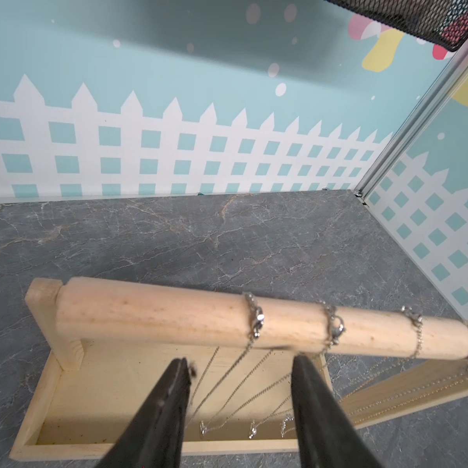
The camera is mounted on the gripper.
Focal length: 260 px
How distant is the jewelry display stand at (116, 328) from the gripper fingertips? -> Approximately 0.045 m.
